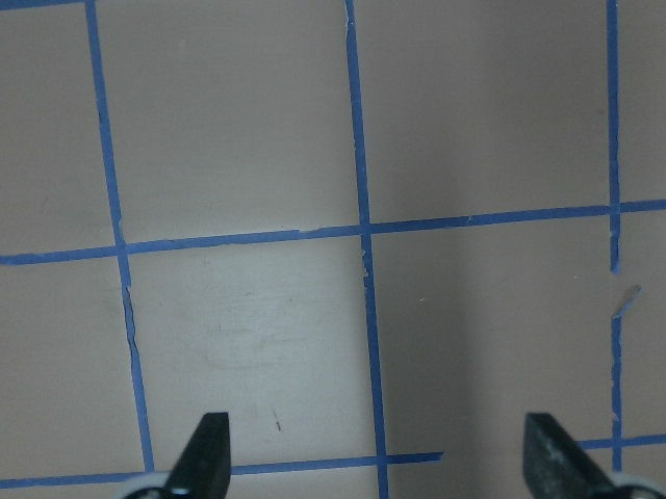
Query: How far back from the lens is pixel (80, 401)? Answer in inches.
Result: ~19.4 inches
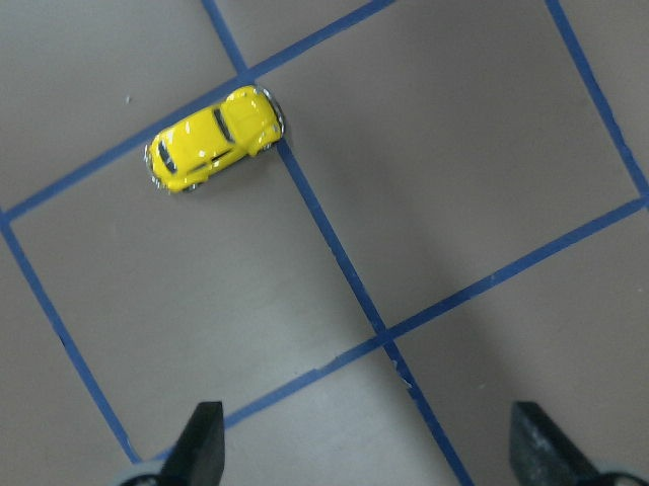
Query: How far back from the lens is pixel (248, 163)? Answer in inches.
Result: ~13.4 inches
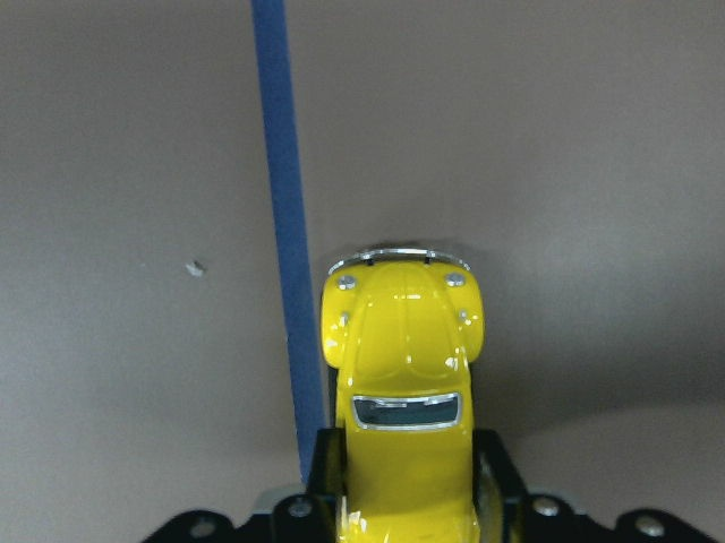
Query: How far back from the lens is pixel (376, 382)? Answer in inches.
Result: ~5.7 inches
